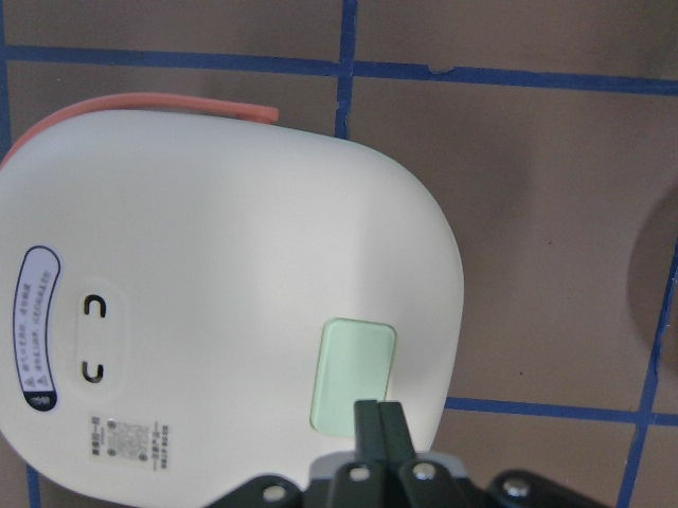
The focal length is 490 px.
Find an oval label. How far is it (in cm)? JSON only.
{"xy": [35, 329], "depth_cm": 17.4}
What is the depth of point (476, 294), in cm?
35.5
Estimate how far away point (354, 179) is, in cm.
16.7
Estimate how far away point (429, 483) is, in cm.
10.9
